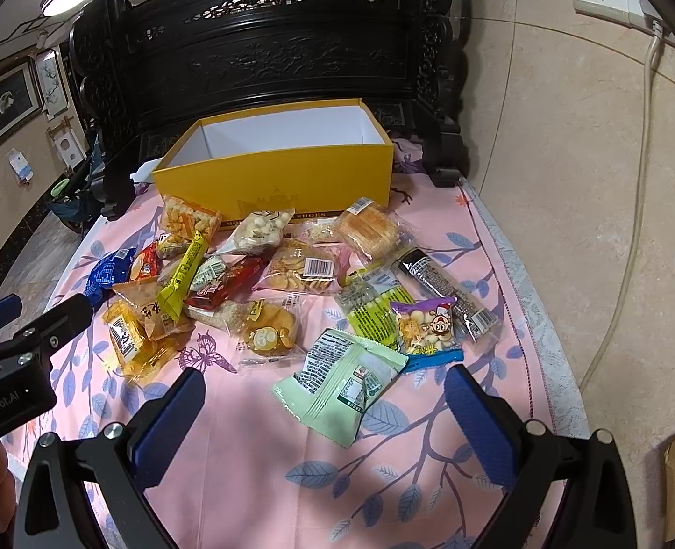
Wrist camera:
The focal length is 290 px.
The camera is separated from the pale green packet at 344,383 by 22.8 cm.
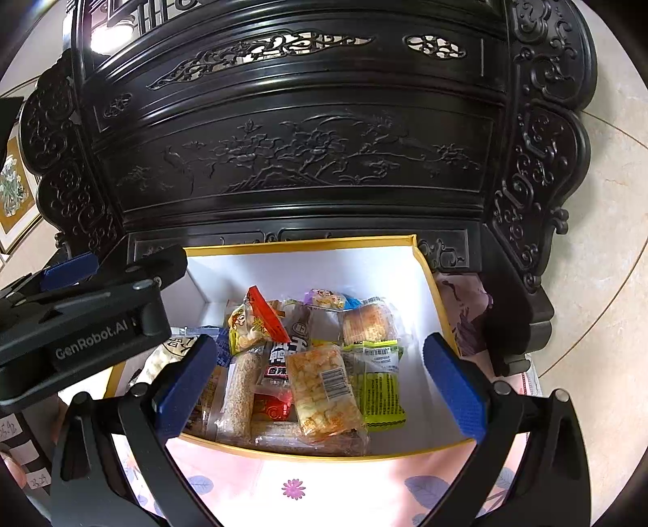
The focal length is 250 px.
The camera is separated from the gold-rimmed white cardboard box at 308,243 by 28.6 cm.
